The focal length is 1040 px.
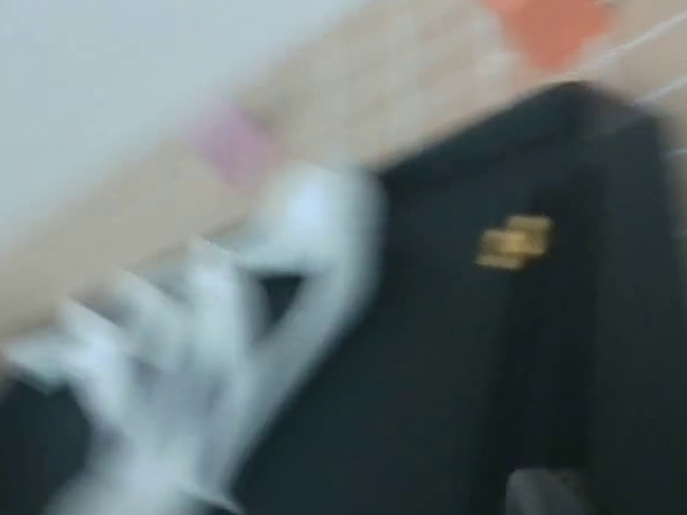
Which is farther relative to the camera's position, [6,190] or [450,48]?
[6,190]

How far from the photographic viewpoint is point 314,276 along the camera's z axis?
45.5 cm

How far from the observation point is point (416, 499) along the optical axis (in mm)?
344

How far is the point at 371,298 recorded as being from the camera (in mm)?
427

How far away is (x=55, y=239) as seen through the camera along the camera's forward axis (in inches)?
26.46

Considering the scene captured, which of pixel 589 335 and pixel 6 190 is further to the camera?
pixel 6 190

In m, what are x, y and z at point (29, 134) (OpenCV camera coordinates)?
(-0.214, -0.085, 0.692)

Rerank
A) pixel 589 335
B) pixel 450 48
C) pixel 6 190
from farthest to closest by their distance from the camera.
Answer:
1. pixel 6 190
2. pixel 450 48
3. pixel 589 335

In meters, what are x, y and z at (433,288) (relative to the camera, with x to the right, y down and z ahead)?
(0.034, 0.012, 0.408)

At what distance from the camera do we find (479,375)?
1.186ft

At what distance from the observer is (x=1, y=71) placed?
26.04 inches

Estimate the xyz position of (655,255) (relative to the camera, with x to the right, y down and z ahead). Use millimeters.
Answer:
(96, 0, 337)

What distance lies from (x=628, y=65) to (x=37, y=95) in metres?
0.404

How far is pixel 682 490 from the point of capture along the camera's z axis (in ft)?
0.912

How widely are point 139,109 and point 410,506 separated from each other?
16.62 inches

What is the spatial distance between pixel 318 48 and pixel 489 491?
0.341m

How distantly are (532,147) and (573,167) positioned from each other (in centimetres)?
3.1

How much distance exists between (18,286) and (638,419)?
1.528 feet

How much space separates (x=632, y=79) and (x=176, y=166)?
0.300 metres

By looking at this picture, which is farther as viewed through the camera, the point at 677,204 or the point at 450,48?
the point at 450,48

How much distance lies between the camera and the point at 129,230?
61.1 centimetres

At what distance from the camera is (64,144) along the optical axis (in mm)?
701

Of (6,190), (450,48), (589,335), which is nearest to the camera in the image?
(589,335)
